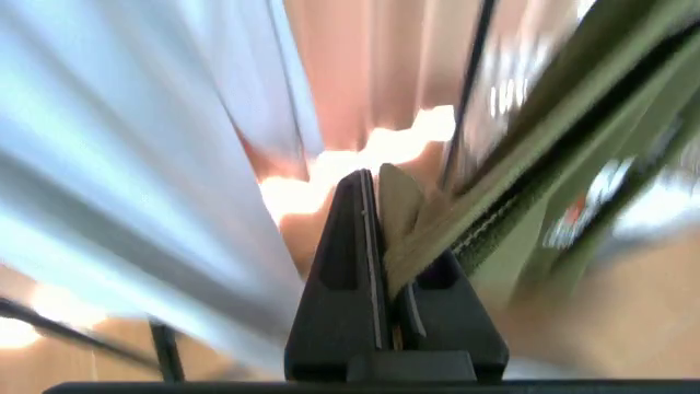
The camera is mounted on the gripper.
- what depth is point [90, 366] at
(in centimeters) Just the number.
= 86
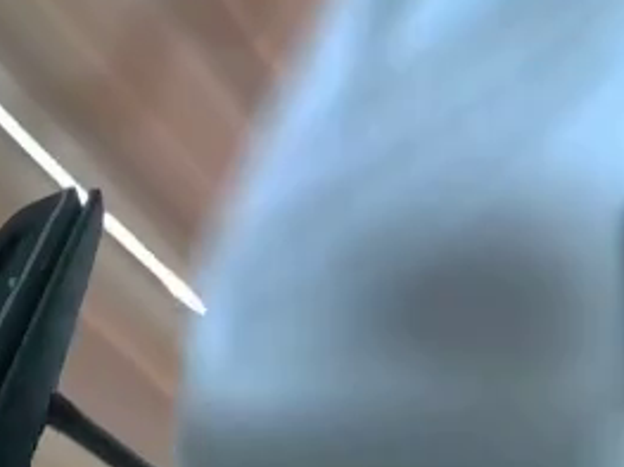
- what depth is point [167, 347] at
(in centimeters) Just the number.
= 105
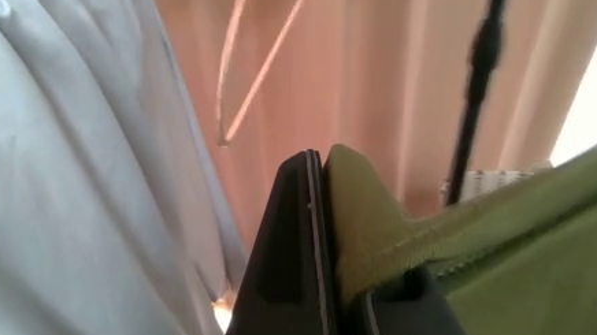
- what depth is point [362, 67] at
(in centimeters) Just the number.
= 84
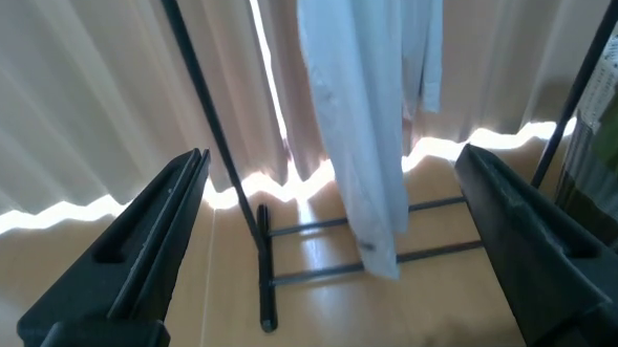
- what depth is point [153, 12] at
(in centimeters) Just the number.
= 77
